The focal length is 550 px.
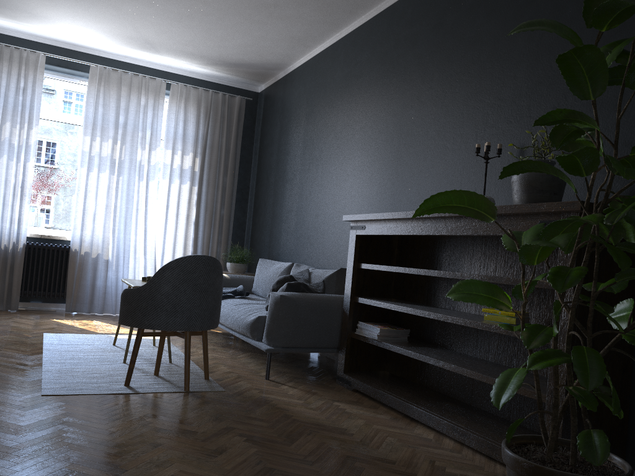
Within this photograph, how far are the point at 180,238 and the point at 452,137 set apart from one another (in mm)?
3954

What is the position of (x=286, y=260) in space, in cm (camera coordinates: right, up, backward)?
(-33, -14, -587)

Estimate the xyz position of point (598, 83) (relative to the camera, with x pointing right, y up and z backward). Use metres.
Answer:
(0.92, 0.54, -1.80)

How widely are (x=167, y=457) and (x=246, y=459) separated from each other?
0.31 metres

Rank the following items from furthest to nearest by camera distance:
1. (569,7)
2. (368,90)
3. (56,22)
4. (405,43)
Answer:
1. (56,22)
2. (368,90)
3. (405,43)
4. (569,7)

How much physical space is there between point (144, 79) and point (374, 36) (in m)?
3.06

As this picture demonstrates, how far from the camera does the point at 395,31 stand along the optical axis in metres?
4.35

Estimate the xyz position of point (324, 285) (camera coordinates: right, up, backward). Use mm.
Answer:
(55, -296, -4212)

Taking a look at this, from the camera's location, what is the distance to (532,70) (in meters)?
3.04

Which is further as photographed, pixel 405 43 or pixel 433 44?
pixel 405 43

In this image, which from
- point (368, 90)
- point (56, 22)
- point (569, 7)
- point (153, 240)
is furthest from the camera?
point (153, 240)

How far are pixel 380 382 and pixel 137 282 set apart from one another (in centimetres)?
197

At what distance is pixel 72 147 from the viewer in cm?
642

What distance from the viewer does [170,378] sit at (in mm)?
3505

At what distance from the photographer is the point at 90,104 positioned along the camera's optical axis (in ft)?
20.2

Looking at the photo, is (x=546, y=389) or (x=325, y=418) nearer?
(x=546, y=389)

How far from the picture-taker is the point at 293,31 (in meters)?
5.28

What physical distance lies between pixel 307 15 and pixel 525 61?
243 cm

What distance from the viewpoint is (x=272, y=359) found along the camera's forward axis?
4.46m

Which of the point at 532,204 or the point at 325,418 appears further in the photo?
the point at 325,418

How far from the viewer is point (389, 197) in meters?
4.21

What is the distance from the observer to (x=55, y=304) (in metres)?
6.17

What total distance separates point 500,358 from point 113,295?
462 cm
